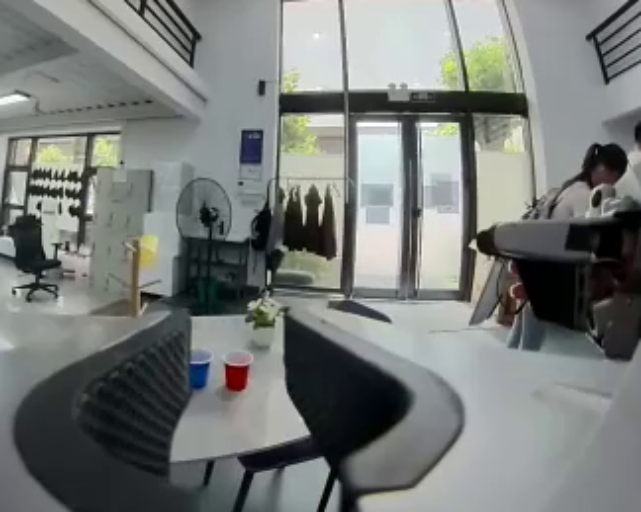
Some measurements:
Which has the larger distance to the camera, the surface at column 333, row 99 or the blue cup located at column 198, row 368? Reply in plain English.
I'd go with the surface at column 333, row 99.
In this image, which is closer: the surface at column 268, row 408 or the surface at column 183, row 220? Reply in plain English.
The surface at column 268, row 408 is in front.
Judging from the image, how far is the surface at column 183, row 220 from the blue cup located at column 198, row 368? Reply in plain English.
Estimated: 3.19m.
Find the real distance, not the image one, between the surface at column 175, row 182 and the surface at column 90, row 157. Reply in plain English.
Best guess: 2.21m.
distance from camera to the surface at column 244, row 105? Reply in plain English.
Maybe 3.48m.
